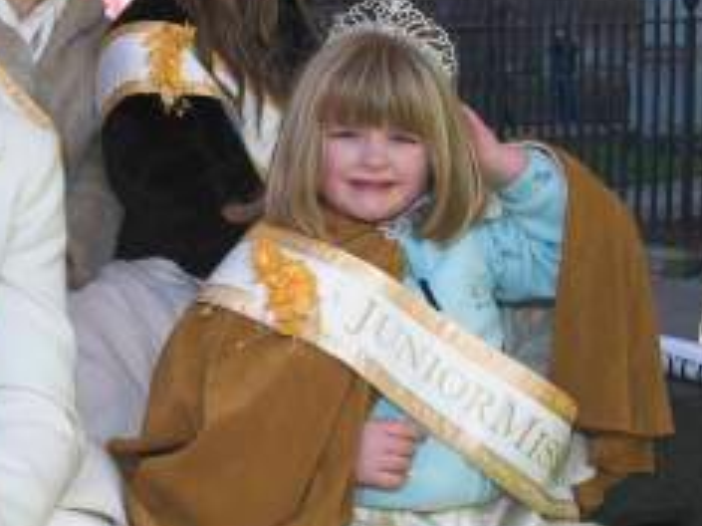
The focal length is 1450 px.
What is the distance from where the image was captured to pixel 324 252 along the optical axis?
2.70 m

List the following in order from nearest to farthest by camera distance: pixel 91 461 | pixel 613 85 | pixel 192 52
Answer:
1. pixel 91 461
2. pixel 192 52
3. pixel 613 85

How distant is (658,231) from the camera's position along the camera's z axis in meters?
12.5

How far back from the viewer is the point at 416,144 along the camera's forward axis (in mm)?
2765

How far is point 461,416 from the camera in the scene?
2.68m

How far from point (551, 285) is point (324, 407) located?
0.57 meters

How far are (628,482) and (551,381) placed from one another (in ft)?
1.67

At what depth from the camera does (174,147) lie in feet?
11.2

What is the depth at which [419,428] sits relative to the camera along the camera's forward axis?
8.82 ft

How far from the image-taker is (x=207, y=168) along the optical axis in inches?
136

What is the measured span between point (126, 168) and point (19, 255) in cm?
100

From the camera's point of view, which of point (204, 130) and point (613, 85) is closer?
point (204, 130)

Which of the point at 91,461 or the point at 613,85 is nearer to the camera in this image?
the point at 91,461

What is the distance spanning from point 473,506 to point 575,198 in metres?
0.61

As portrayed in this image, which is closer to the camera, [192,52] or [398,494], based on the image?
[398,494]

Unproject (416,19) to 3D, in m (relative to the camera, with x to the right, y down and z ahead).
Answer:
(0.13, -0.48, 2.90)

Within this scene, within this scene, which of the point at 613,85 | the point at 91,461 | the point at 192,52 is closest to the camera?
the point at 91,461

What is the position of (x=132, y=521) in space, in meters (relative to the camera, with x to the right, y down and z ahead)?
(-0.38, 0.45, 2.54)

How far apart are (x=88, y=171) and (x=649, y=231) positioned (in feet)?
30.9

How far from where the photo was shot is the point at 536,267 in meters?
2.90

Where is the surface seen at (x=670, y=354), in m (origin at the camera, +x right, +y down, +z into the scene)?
(0.71, 0.20, 3.35)

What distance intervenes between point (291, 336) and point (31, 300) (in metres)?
0.48

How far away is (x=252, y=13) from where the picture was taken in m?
3.62
